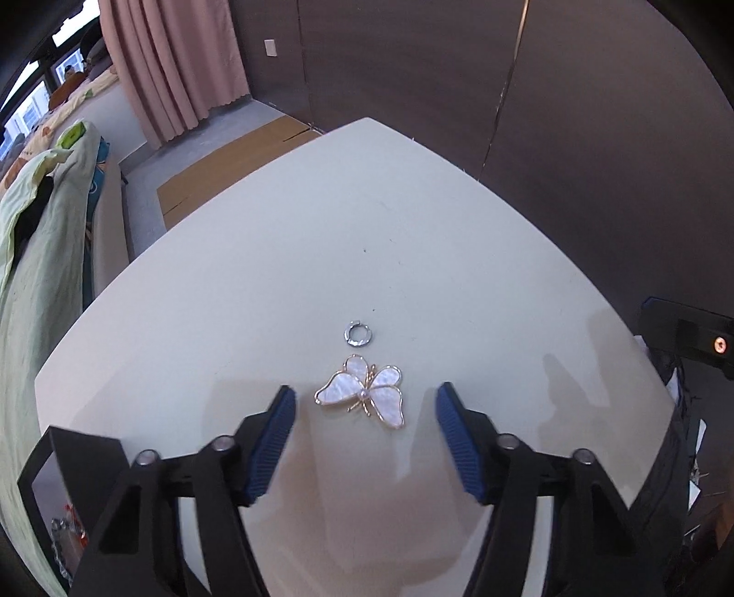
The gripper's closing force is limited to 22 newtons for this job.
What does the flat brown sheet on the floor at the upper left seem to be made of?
Cardboard, it seems

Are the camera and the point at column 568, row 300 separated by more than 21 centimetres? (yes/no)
no

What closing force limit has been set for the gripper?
The gripper's closing force is limited to 22 newtons.

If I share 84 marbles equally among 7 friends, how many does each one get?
12 marbles each

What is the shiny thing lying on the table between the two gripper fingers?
It is a butterfly-shaped ornament with pale wings and gold-coloured edges.

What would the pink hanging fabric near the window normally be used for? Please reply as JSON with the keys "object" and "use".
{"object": "curtain", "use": "covering a window to block light and give privacy"}

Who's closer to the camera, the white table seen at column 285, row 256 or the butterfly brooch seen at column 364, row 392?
the butterfly brooch

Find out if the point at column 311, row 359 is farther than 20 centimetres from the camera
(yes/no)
no

